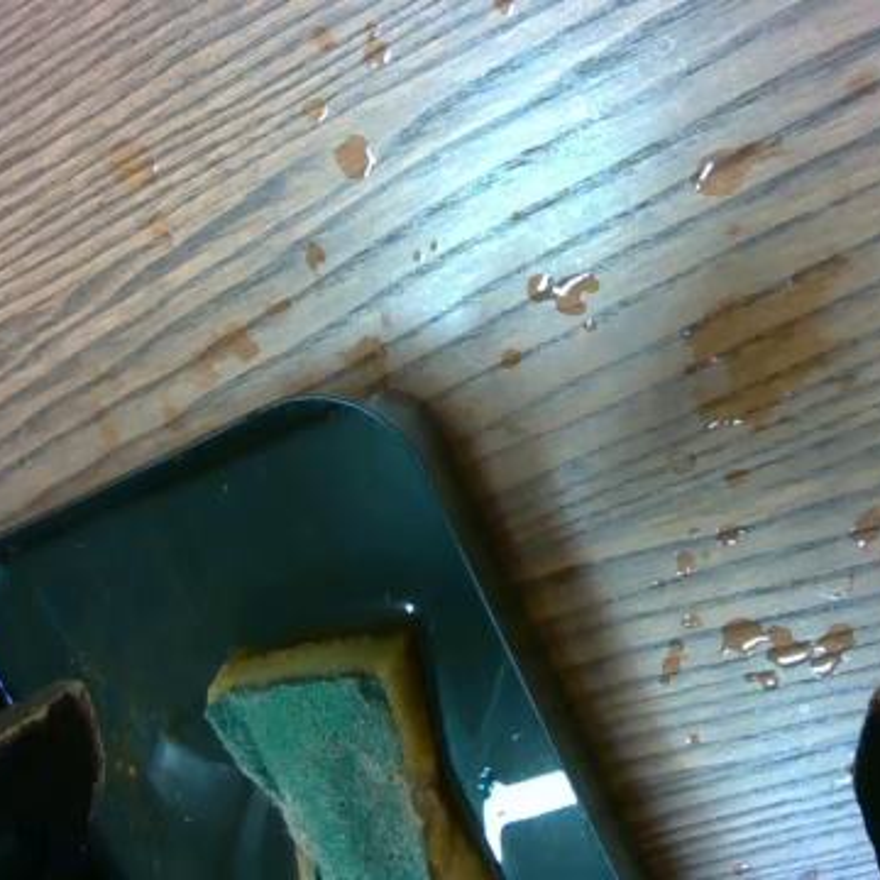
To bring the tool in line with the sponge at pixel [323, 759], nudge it left.
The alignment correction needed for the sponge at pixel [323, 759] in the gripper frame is 2 inches to the left and 4 inches down.
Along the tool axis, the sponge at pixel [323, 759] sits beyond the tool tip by 3 inches.
